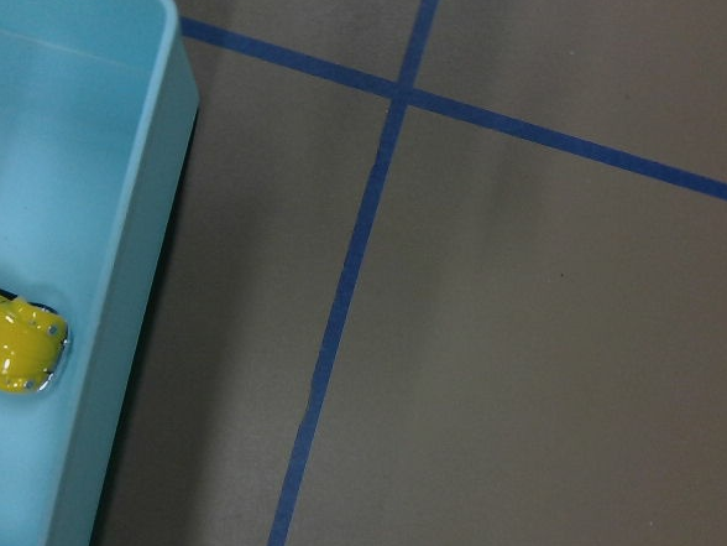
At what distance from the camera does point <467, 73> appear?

Roughly 345 mm.

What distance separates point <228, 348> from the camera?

Roughly 339 mm.

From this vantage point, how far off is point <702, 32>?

Roughly 356 mm.

